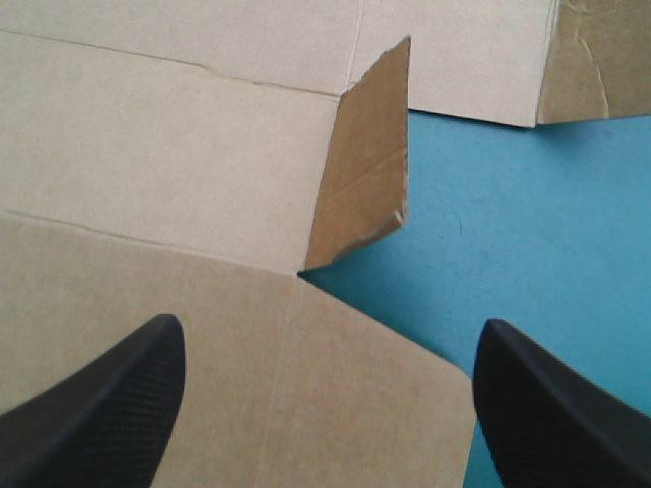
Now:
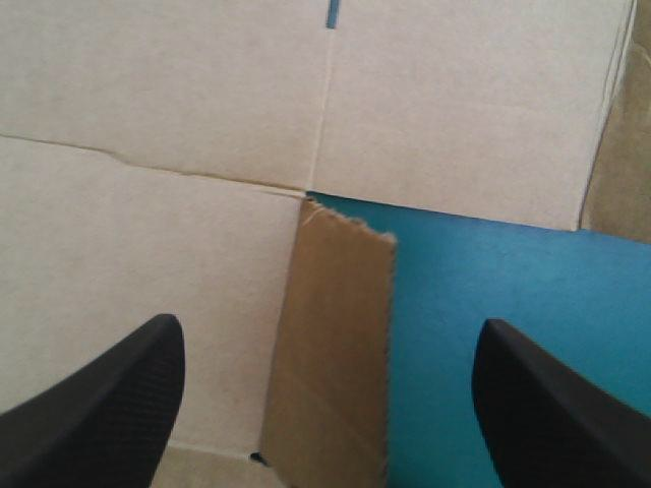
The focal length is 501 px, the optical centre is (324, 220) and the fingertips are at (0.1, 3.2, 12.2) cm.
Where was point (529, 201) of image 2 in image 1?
[499, 105]
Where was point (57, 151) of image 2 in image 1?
[168, 65]
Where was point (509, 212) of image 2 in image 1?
[485, 113]
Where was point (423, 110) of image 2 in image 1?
[424, 42]
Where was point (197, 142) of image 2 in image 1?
[267, 61]
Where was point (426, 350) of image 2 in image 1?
[429, 221]
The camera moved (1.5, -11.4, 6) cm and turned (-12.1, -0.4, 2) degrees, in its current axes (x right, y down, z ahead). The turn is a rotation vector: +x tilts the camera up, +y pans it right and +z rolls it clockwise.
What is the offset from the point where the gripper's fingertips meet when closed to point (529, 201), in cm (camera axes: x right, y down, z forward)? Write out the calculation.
Match in image 1: (499, 105)
Lens distortion: small
With the camera's turn undone = (499, 105) rotated by (12.1, 0.4, -2) degrees = (510, -21)
Parallax in y = -21 - 201 = -222 px
Pixels from centre = -21 - 220 = -241 px
Depth = (focal length * move down - pixels from centre * move ahead) / parallax = (501 * (-11.4) - (-241) * 6) / (-222) = (-5711.4 - (-1446)) / (-222) = -4265.4 / (-222) = 19.2 cm
Right of the camera = (x - centre x) * depth / focal length = (529 - 324) * 19.2 / 501 = 7.9 cm
Down from the camera = (y - centre y) * depth / focal length = (201 - 220) * 19.2 / 501 = -0.7 cm
Offset = (right, down, depth) - fingertips = (7.9, -0.7, 19.2) - (0.1, 3.2, 12.2) = (7.8, -3.9, 7.0) cm
Between the fingers? no
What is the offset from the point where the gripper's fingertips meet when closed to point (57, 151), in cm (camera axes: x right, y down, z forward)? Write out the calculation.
Match in image 1: (168, 65)
Lens distortion: small
With the camera's turn undone = (168, 65) rotated by (12.1, 0.4, -2) degrees = (150, -54)
Parallax in y = -54 - 151 = -205 px
Pixels from centre = -54 - 220 = -274 px
Depth = (focal length * move down - pixels from centre * move ahead) / parallax = (501 * (-11.4) - (-274) * 6) / (-205) = (-5711.4 - (-1644)) / (-205) = -4067.4 / (-205) = 19.8 cm
Right of the camera = (x - centre x) * depth / focal length = (57 - 324) * 19.8 / 501 = -10.6 cm
Down from the camera = (y - centre y) * depth / focal length = (151 - 220) * 19.8 / 501 = -2.7 cm
Offset = (right, down, depth) - fingertips = (-10.6, -2.7, 19.8) - (0.1, 3.2, 12.2) = (-10.7, -5.9, 7.6) cm
Between the fingers? no
